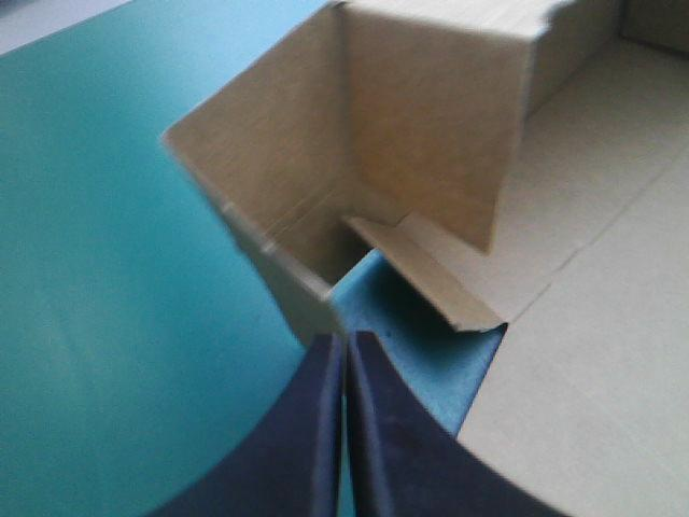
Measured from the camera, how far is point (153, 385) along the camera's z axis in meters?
0.35

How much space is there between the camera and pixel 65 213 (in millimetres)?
422

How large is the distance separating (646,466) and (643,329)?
0.271 feet

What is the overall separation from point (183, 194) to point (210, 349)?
130 mm

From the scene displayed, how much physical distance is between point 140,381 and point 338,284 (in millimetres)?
146

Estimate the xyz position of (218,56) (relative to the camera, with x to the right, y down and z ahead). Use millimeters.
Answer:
(-110, -158, 483)

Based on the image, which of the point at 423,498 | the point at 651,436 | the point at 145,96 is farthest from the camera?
the point at 145,96

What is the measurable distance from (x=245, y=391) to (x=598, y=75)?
36.3 cm

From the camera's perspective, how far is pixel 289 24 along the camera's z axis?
49.3 cm

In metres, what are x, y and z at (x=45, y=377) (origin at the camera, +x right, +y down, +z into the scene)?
(-0.198, 0.098, 0.361)

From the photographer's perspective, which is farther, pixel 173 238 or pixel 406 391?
pixel 173 238

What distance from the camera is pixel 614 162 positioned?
0.40 m

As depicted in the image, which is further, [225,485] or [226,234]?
[226,234]

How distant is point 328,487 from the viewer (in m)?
0.07

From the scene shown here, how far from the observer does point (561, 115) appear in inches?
16.51

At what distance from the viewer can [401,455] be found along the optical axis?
2.81 inches

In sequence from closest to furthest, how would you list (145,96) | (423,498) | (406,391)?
(423,498), (406,391), (145,96)

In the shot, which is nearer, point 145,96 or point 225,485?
point 225,485

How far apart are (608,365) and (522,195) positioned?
0.13m

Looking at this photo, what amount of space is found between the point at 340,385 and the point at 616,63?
43.6 centimetres

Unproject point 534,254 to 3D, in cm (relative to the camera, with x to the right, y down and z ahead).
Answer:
(13.5, 1.6, 37.2)

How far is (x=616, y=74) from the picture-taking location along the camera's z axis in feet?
1.41

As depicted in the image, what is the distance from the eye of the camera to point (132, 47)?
1.635 feet
